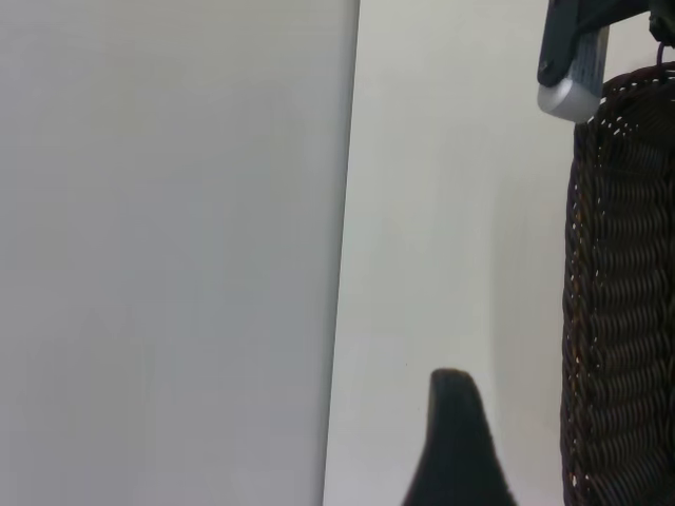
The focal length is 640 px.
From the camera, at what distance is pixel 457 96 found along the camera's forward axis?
1.958 ft

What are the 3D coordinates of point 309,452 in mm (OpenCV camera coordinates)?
(-38, 210, 706)

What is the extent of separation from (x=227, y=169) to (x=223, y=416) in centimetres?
24.0

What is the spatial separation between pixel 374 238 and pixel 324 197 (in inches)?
3.67

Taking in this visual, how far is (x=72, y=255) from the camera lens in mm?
526

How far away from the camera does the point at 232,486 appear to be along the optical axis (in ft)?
2.10

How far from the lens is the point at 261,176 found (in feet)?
2.13

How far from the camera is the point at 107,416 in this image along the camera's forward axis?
55.1cm

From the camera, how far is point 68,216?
523 millimetres

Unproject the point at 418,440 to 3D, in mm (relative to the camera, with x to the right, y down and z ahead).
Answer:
(66, 161, 581)

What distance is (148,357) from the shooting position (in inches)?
22.56

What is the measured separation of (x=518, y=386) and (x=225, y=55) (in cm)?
40.0

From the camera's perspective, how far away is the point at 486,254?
0.56 meters

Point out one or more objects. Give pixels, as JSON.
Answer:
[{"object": "black basket", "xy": [622, 317]}]

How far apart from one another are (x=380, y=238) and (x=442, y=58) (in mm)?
181
